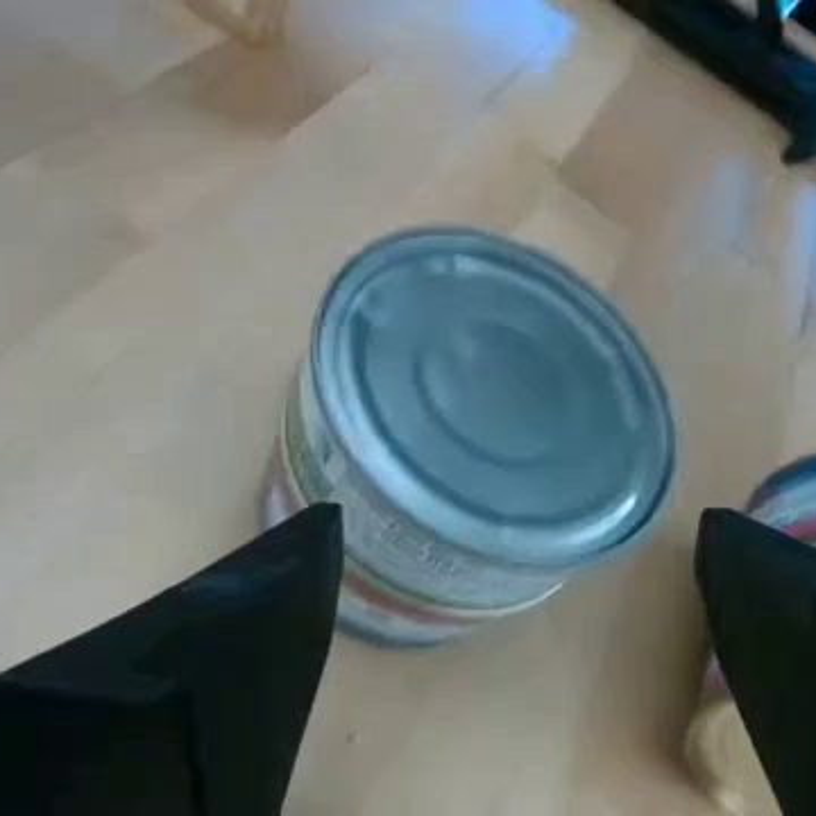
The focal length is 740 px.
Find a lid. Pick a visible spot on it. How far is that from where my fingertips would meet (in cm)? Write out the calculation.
Where the fingertips would meet: pixel (509, 543), depth ~ 11.0 cm
Lid: pixel (493, 397), depth ~ 15.5 cm
Forward = object depth - fingertip depth = 15.5 - 11.0 = 4.5 cm
Right of the fingertips ~ 0.1 cm
Down from the fingertips ~ -2.3 cm
Total distance = sqrt(forward**2 + right**2 + down**2) = sqrt(4.5**2 + 0.1**2 + (-2.3)**2) = 5.1 cm
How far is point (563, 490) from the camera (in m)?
0.150
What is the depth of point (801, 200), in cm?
45.1
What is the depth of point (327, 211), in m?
0.274
